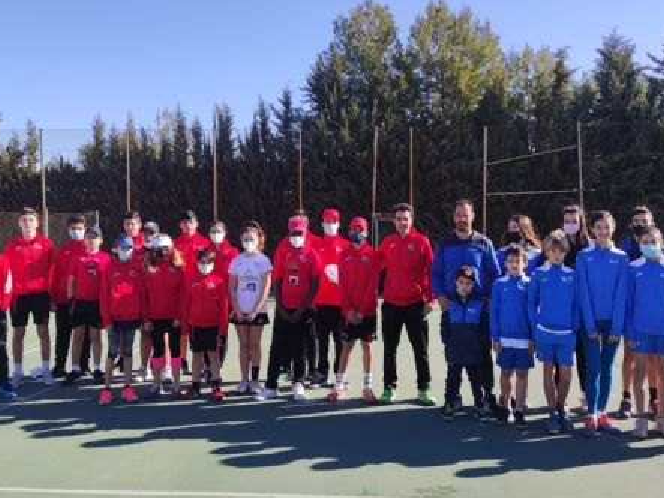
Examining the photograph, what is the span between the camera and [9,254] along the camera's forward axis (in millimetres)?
7775

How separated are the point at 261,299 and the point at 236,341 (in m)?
3.89

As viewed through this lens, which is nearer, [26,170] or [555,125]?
[555,125]

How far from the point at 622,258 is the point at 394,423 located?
235 cm

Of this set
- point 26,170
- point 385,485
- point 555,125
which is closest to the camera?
point 385,485

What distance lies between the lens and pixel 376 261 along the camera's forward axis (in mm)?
6955

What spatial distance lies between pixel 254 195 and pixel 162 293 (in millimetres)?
17375

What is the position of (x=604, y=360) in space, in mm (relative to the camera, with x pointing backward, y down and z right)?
(-5655, 921, 2251)

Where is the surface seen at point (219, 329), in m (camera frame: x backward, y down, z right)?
(-6.91, 0.79, -1.11)

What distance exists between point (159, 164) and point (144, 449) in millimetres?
21720

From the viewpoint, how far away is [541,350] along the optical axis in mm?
5652

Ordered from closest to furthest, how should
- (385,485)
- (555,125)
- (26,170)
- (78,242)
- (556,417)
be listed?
(385,485) < (556,417) < (78,242) < (555,125) < (26,170)

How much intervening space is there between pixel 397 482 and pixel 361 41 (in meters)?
26.9

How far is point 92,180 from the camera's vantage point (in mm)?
25855

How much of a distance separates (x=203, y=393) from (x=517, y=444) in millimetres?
3282

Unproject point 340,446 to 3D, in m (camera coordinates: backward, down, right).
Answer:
(-5.33, 1.51, 0.07)

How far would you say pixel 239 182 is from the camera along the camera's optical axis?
80.6ft

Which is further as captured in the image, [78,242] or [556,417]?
[78,242]

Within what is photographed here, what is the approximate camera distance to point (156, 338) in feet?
23.2

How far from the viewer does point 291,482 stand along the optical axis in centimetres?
458

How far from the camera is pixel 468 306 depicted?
601 cm

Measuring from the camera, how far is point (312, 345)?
765cm
